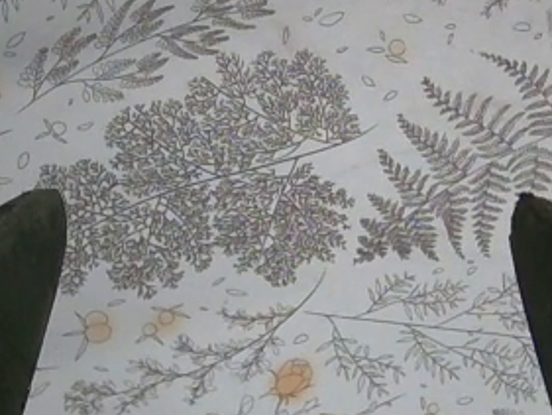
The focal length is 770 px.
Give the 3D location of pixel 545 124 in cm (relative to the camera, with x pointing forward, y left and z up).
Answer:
(35.3, -12.5, 3.8)

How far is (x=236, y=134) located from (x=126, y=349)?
10.9cm

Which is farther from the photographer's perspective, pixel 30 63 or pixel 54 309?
pixel 54 309

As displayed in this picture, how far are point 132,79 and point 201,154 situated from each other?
4.3 centimetres

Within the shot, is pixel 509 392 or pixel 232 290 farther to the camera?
pixel 509 392

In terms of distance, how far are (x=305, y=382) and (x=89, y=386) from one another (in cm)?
9.9

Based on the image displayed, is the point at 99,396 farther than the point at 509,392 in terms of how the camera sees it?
No

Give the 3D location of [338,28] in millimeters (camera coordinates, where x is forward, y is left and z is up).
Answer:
(325, -27, 77)

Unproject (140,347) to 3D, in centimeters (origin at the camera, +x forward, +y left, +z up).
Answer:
(35.6, 6.0, -6.2)

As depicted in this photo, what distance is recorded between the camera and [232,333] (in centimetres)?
36.1

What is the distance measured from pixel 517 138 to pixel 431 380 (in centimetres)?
12.5

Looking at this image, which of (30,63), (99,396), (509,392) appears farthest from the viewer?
(509,392)

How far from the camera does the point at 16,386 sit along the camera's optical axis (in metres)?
0.131

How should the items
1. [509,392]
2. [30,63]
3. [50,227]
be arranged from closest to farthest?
1. [50,227]
2. [30,63]
3. [509,392]

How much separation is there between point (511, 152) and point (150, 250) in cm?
17.0

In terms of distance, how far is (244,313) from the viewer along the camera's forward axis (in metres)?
0.359

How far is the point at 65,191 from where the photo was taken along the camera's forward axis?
32.9 cm

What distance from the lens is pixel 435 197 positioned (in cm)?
35.5

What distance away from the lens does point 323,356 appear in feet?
1.219

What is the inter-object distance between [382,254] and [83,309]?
0.136m

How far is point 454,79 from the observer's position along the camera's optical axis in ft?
1.114

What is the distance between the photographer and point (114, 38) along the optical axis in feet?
1.027

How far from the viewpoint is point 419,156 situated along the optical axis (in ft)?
1.142
